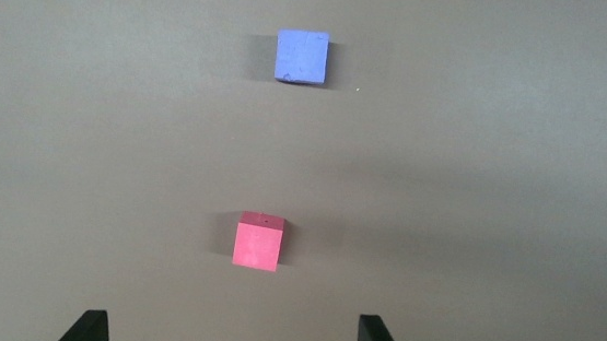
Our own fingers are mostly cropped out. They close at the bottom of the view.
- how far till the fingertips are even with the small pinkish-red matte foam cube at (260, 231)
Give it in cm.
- Looks like 39.3 centimeters.
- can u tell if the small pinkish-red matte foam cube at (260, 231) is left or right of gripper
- I'm going with right.
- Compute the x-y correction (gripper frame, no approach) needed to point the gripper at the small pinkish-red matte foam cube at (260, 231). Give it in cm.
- It's 1.0 centimeters right and 4.2 centimeters down in the gripper's frame.
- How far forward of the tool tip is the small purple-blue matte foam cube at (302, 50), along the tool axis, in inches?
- Roughly 14.5 inches ahead of the tips.
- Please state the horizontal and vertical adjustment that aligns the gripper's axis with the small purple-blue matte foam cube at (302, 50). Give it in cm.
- Shift 6.1 centimeters right and 18.6 centimeters up.
